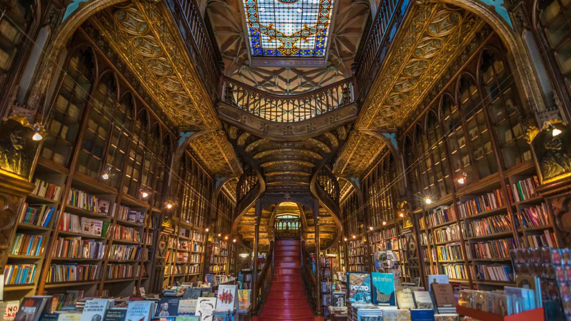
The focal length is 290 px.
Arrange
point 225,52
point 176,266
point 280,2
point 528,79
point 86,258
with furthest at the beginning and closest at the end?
point 225,52
point 280,2
point 176,266
point 86,258
point 528,79

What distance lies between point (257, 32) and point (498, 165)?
876 cm

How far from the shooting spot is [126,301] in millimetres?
3271

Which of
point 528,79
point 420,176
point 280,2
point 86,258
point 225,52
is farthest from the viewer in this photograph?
point 225,52

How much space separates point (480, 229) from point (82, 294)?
5.76 m

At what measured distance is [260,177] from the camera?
28.0 feet

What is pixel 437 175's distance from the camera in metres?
5.43

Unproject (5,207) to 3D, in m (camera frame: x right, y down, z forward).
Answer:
(-2.63, 0.44, 2.68)

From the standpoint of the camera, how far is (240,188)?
10.2m

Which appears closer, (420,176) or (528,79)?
(528,79)

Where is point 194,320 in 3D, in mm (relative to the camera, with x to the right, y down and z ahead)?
(-718, 1268, 2268)

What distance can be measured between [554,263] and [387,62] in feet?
12.2

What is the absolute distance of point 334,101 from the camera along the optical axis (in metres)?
11.4

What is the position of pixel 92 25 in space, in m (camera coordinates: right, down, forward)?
(-2.60, -1.82, 3.86)

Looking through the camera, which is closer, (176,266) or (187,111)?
(187,111)

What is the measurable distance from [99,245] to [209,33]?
616 centimetres

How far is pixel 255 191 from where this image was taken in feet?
31.2

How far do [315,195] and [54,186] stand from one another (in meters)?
6.93

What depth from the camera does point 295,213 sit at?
1784 cm

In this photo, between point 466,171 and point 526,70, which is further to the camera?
point 466,171

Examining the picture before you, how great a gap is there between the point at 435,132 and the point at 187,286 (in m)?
5.59

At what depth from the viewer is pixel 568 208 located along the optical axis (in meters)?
2.74

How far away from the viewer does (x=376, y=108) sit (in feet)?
19.5
